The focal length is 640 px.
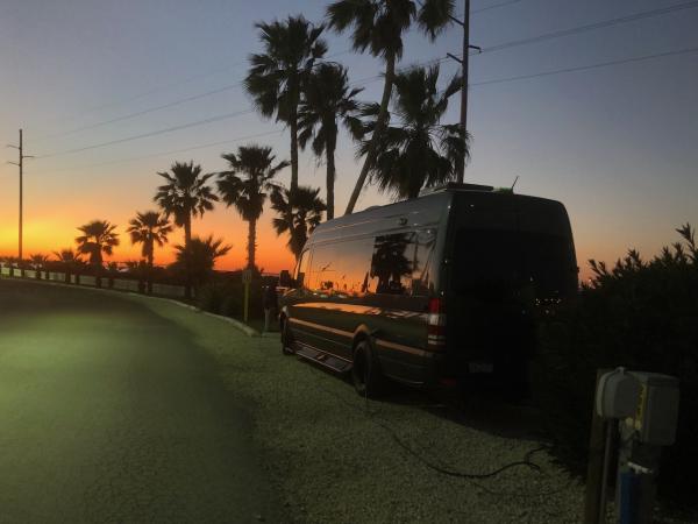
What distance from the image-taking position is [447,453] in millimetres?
6172

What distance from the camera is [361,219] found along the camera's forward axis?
397 inches

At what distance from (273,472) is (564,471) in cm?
241

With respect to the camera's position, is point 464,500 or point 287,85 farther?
point 287,85

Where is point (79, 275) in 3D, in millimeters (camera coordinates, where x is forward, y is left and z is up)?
(59250, 24829, -1233)

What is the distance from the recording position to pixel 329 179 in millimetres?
28688

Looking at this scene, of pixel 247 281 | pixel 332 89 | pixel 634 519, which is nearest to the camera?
pixel 634 519

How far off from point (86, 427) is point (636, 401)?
18.3 ft

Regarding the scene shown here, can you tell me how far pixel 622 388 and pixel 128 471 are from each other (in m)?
4.00

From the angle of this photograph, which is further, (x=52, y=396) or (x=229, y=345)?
(x=229, y=345)

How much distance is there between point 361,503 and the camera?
15.7ft

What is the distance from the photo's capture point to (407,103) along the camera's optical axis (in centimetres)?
2153

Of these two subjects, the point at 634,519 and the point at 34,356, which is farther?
the point at 34,356

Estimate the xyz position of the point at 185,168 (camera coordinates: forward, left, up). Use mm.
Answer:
(46281, 11771, 6744)

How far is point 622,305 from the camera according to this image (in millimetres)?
4395

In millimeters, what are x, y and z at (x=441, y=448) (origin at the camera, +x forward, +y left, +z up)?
(6340, -912, -1842)

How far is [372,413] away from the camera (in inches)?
313

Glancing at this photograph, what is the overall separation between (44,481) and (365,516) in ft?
8.39

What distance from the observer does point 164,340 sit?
15.8 meters

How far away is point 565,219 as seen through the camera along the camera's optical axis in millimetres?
7969

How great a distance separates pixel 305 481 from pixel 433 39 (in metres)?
20.5

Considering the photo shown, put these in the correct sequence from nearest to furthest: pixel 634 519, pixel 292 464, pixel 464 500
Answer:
pixel 634 519, pixel 464 500, pixel 292 464

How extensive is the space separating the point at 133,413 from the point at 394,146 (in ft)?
51.8
